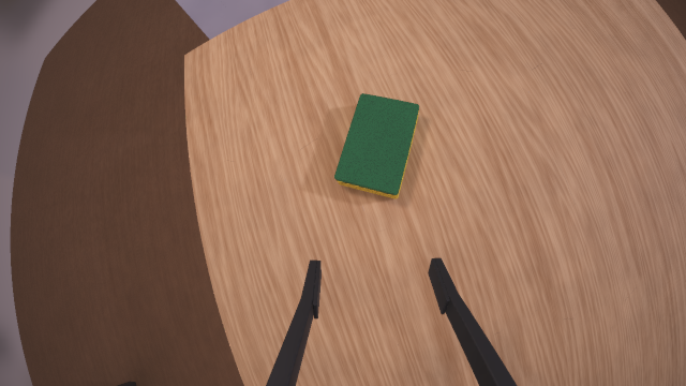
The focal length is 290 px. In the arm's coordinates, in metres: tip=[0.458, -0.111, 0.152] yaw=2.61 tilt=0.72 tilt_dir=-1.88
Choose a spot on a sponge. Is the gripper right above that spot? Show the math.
Sponge: at (377, 145)
Going straight down, the gripper lands at: (387, 261)
Offset right in the picture ≈ -0.006 m
Offset up in the picture ≈ 0.123 m
Picture right, in the arm's axes = (cos(yaw), sin(yaw)) = (cos(2.61), sin(2.61)) = (-0.862, 0.507)
Picture up, in the arm's axes = (-sin(yaw), cos(yaw)) = (-0.507, -0.862)
Move = offset right · picture right + offset up · picture up = -0.006 · (-0.862, 0.507) + 0.123 · (-0.507, -0.862) = (-0.057, -0.109) m
New position = tip + move = (0.458, -0.111) + (-0.057, -0.109) = (0.401, -0.220) m
Length of the move = √((-0.057)² + (-0.109)²) = 0.123 m
Lined up (within 0.02 m)? 0.123 ≥ 0.02, so no
